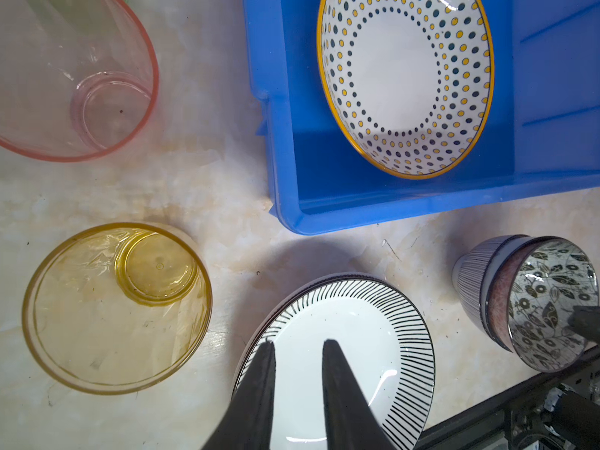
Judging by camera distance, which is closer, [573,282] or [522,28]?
[573,282]

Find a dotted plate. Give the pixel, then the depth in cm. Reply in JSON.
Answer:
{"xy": [406, 81], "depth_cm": 26.0}

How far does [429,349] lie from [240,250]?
219 millimetres

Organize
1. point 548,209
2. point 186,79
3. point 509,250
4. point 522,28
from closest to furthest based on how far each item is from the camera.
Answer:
point 186,79, point 509,250, point 522,28, point 548,209

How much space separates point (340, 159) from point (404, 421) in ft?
0.889

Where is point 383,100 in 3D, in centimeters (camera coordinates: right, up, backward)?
(8.4, 11.8, -25.2)

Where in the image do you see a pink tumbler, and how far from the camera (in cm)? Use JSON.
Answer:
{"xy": [45, 78], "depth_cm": 17.7}

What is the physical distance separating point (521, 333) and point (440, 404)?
13.6cm

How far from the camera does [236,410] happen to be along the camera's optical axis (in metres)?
0.065

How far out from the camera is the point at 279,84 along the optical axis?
13.7 centimetres

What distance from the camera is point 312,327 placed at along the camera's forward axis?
0.269 metres

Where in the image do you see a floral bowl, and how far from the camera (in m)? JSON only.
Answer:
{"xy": [551, 300], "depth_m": 0.292}

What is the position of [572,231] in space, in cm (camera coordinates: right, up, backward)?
(43.5, -0.9, -40.8)

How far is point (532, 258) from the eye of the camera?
288 millimetres

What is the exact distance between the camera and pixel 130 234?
0.670 feet

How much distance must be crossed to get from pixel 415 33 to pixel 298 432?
0.411 metres

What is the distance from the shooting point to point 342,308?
0.278 meters

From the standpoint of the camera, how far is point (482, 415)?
14.47 inches

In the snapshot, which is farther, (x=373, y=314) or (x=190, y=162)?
(x=373, y=314)

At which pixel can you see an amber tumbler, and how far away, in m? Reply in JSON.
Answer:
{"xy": [115, 308], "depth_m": 0.206}

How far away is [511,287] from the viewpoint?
0.239m
